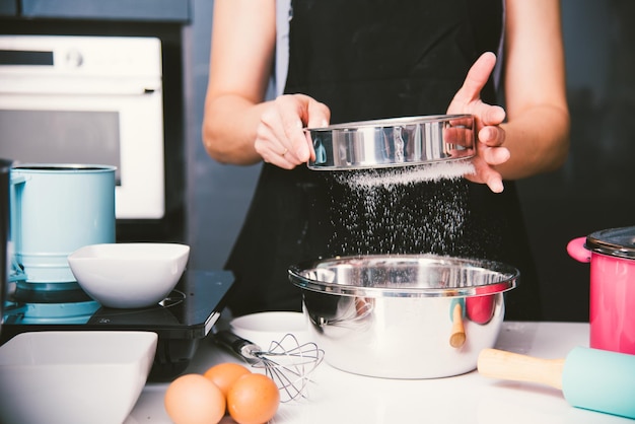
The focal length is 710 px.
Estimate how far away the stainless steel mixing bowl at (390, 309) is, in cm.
80.2
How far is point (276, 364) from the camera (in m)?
0.865
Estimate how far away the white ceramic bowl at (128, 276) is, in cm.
83.3
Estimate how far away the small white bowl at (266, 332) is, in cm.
100.7
